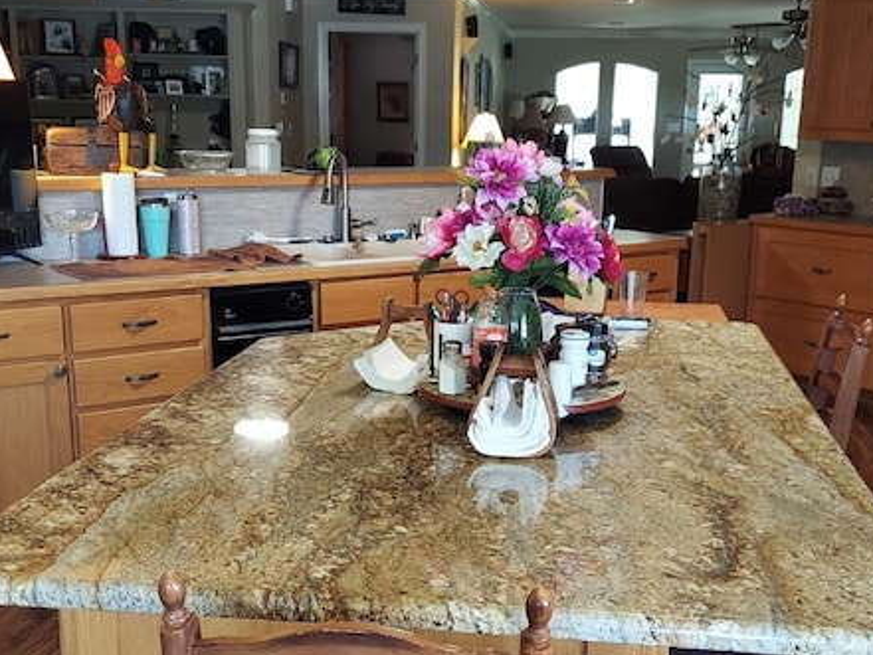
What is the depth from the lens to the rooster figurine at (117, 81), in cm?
448.0
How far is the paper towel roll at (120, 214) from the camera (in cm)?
421.1
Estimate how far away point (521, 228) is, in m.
2.109
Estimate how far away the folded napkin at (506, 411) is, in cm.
200.4
